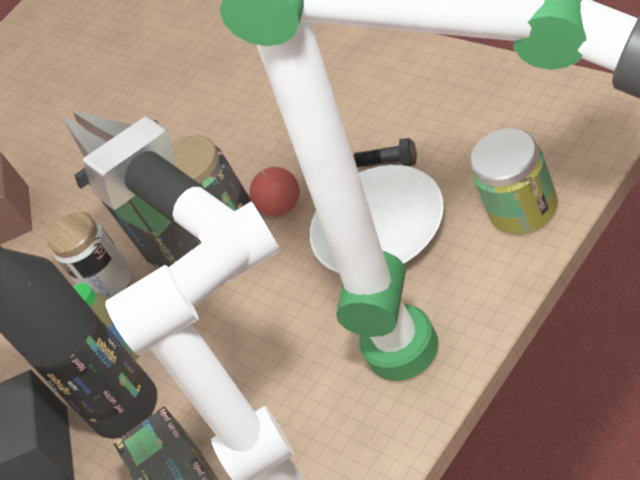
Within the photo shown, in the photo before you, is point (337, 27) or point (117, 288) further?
point (337, 27)

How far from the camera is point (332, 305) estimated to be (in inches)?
56.70

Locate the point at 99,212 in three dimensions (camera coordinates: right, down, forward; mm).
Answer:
(-298, -37, 1690)

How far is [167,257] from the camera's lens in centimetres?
150.9

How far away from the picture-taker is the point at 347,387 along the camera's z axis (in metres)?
1.360

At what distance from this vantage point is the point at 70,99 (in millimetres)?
1875

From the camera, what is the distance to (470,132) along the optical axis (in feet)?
5.030

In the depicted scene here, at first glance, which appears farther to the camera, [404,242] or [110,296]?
[110,296]

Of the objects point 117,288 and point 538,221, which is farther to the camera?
point 117,288

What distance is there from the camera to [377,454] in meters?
1.293

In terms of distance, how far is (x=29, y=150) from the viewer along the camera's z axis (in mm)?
1832

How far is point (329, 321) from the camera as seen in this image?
1.427 m

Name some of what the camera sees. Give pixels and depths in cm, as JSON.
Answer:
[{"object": "jar", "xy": [89, 254], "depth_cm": 151.2}]

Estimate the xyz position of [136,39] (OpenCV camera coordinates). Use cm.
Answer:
(-28.0, -30.6, 191.0)

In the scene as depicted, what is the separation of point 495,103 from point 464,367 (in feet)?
1.262

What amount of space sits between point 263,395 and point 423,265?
0.234m

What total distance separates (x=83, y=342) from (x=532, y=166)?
0.513 m

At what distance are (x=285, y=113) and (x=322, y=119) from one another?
3.2cm
